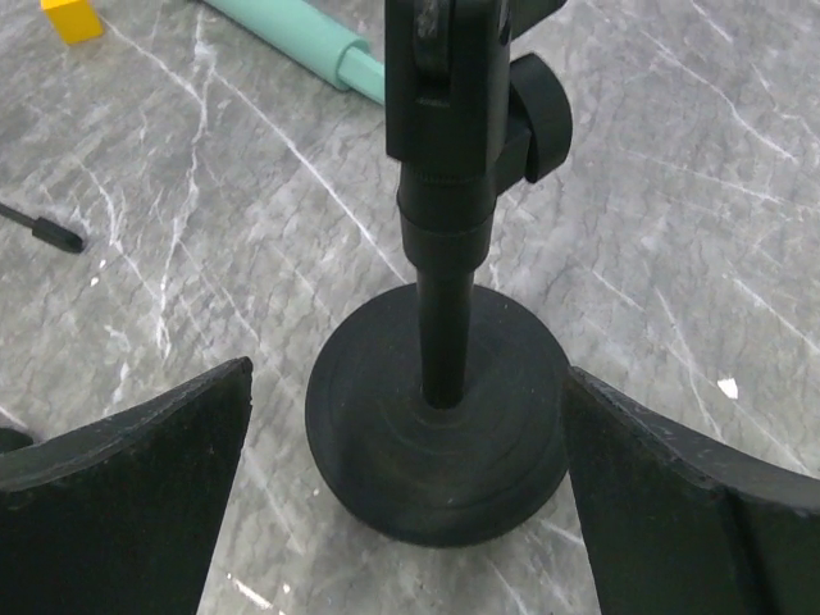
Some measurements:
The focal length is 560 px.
Prompt: hey which is nearer the gripper tips, the black round-base stand near (441, 474) or the tripod stand near (441, 365)?
Response: the tripod stand

